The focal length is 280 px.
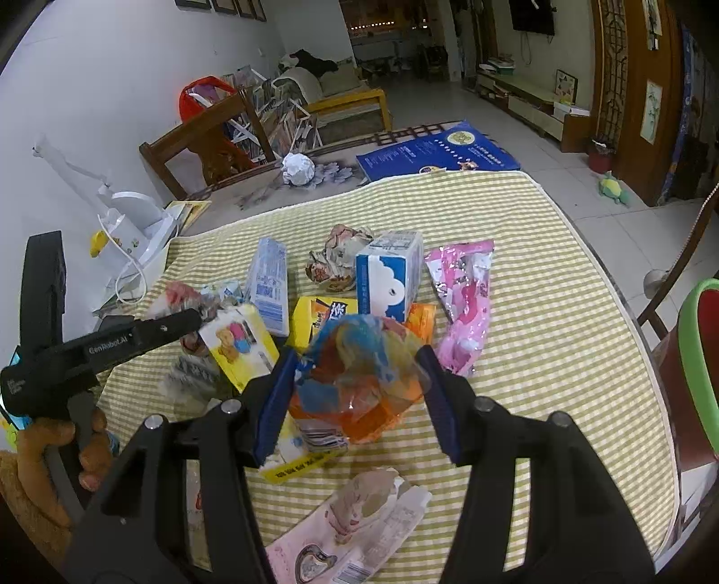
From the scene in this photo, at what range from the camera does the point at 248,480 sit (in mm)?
192

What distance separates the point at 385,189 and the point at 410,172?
64 millimetres

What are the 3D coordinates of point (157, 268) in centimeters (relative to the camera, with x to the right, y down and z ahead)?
(-35.6, -2.3, 40.0)

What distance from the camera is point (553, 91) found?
1.756m

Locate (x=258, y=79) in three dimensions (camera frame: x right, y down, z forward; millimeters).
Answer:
(-632, -1283, 1327)

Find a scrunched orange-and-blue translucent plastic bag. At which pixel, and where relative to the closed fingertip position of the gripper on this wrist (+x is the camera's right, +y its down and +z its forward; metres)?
(360, 373), offset (0.000, 0.000, -0.024)

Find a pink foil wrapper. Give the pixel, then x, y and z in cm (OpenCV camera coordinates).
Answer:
(463, 301), at (9.6, 1.8, 23.9)

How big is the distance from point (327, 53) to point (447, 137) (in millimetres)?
3317

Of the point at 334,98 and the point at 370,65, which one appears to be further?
the point at 370,65

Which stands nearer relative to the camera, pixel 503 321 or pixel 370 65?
pixel 503 321

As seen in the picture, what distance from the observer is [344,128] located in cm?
182.8

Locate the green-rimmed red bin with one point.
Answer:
[697, 360]

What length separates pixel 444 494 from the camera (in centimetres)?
15.8

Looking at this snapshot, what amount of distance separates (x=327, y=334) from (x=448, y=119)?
300.2cm

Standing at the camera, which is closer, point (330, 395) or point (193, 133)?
point (330, 395)

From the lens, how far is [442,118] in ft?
7.966

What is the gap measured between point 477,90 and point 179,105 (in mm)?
3616

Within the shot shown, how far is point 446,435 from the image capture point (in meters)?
0.074

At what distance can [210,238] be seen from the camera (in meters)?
0.452

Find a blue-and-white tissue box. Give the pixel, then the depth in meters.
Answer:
(389,278), 0.191 meters

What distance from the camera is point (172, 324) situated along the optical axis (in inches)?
6.37
